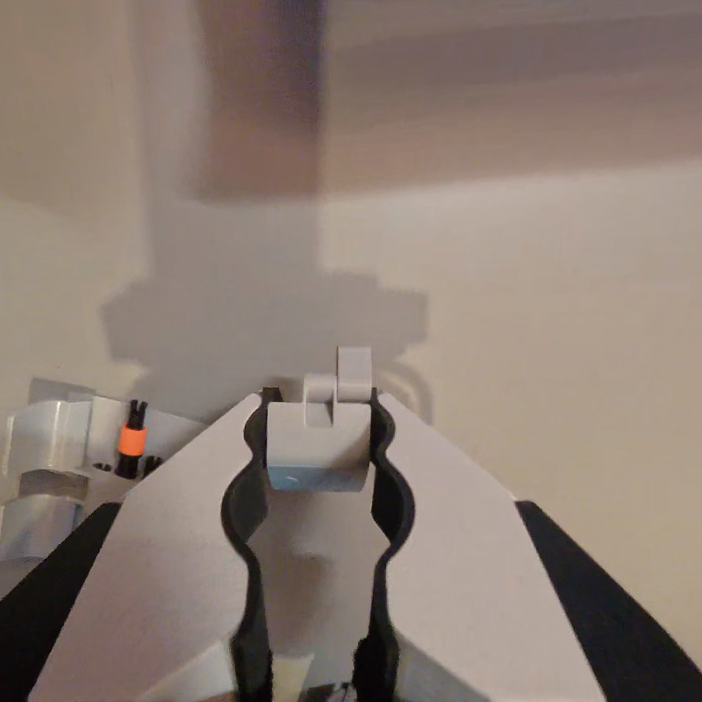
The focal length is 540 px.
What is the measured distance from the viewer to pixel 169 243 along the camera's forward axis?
163mm

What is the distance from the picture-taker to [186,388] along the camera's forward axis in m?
0.169

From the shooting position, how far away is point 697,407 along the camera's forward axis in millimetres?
200

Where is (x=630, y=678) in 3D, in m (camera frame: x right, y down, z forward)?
(0.034, 0.041, 0.062)

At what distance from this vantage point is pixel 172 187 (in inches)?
6.36

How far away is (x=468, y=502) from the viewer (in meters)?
0.092

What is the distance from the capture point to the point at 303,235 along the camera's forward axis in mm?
169

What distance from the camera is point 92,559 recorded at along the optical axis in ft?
0.245

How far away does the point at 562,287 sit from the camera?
0.608 ft

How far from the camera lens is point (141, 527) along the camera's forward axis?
82mm
